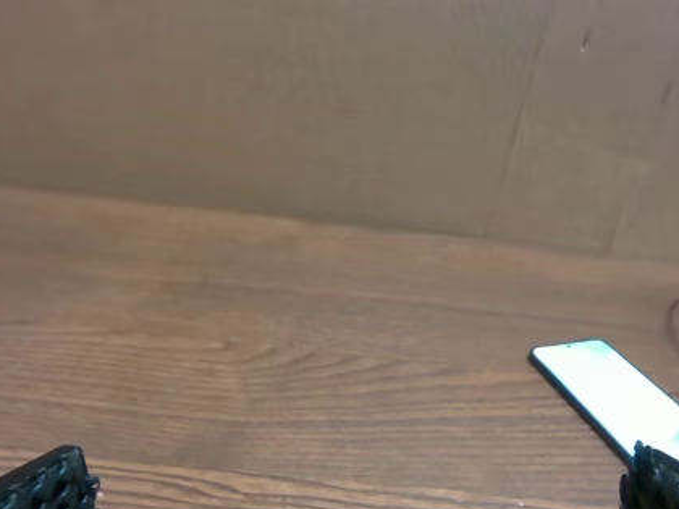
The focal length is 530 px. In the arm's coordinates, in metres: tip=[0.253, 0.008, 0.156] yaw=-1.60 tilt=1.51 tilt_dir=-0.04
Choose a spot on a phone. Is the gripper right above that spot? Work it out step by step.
Phone: pixel (619, 401)
Spot straight below the gripper: below the picture
Offset right in the picture ~ 0.219 m
Offset up in the picture ~ 0.223 m
Picture right, in the arm's axes = (cos(yaw), sin(yaw)) = (cos(-1.60), sin(-1.60)) = (-0.029, -1.000)
Picture up, in the arm's axes = (-sin(yaw), cos(yaw)) = (1.000, -0.029)
Move = offset right * picture right + offset up * picture up = 0.219 * (-0.029, -1.000) + 0.223 * (1.000, -0.029) = (0.217, -0.225) m
New position = tip + move = (0.253, 0.008) + (0.217, -0.225) = (0.470, -0.217) m
Length of the move = sqrt(0.217**2 + (-0.225)**2) = 0.313 m
Lined up (within 0.02 m)? 0.313 >= 0.02, so no
